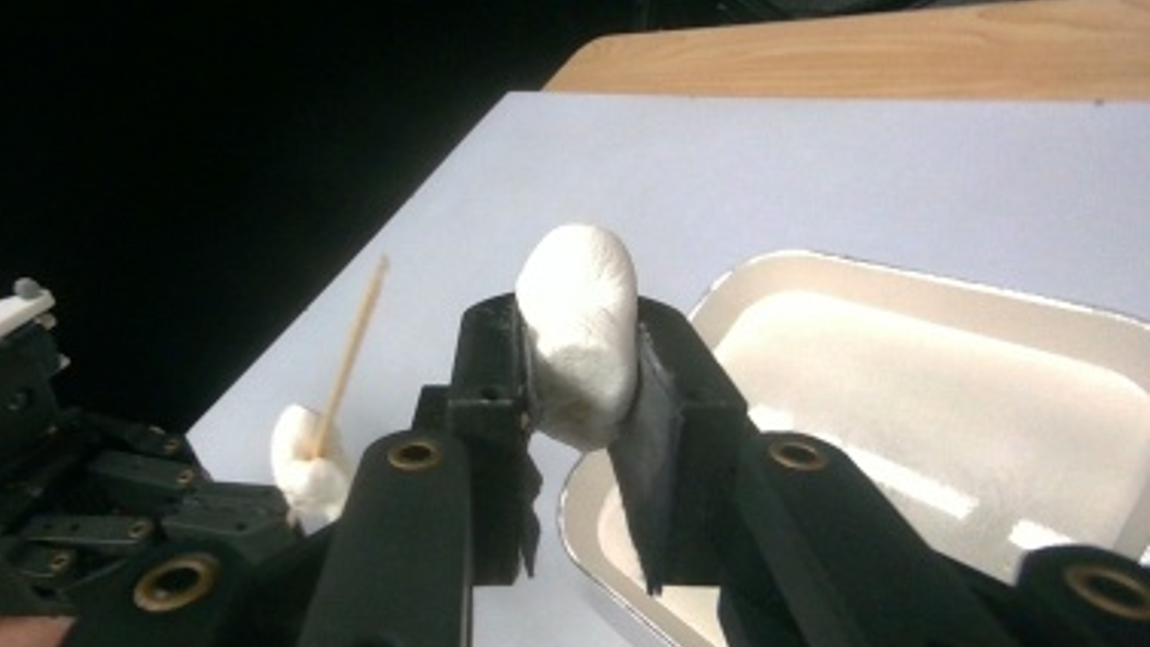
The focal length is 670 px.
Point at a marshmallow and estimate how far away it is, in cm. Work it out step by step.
Position in the image: (578, 279)
Edges: (576, 227), (576, 447)
Apparent size = 447 - 227 = 220 px
Actual size ~ 3.6 cm
Depth = focal length * actual size / apparent size = 670 * 3.6 / 220 = 11.0 cm
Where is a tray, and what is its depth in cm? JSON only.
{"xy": [971, 386], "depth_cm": 21.2}
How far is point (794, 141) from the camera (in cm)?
33.4
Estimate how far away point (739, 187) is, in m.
0.334
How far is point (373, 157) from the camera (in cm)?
109.6
